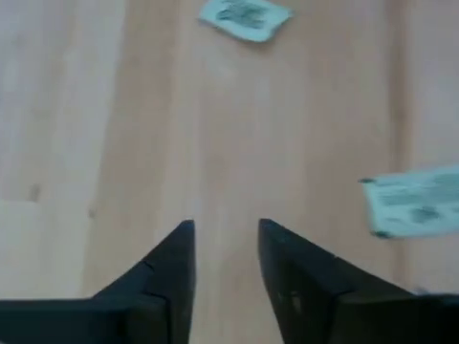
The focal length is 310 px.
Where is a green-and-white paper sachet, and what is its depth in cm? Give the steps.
Location: (434, 202)
Endpoints: (427, 171), (434, 234)
Apparent size = sqrt((434 - 427)^2 + (234 - 171)^2) = 63 px
Real size: about 3.5 cm
Distance = focal length * real size / apparent size = 310 * 3.5 / 63 = 17.2 cm
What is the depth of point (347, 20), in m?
0.202
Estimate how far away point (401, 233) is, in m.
0.168
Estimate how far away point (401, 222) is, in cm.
16.9
